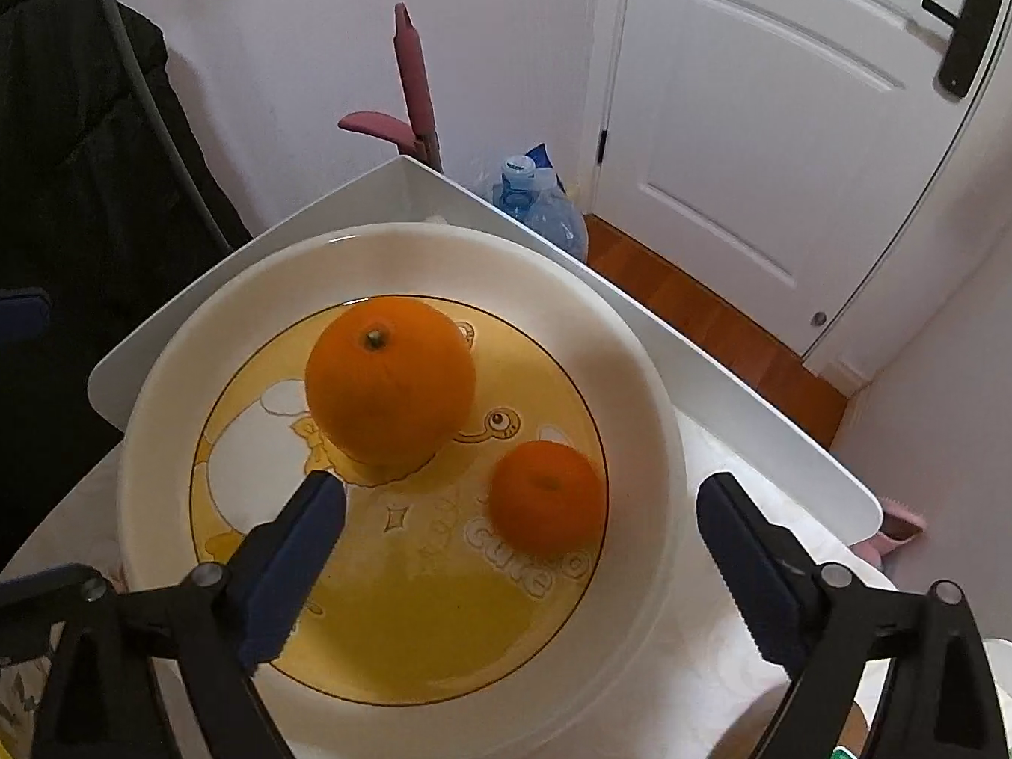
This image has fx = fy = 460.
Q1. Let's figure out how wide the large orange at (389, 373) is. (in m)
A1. 0.053 m.

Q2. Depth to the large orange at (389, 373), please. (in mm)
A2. 128 mm.

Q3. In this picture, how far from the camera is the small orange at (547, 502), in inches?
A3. 4.8 in.

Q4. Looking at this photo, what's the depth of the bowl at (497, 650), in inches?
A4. 4.8 in.

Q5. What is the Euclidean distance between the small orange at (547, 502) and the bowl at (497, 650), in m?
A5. 0.054 m.

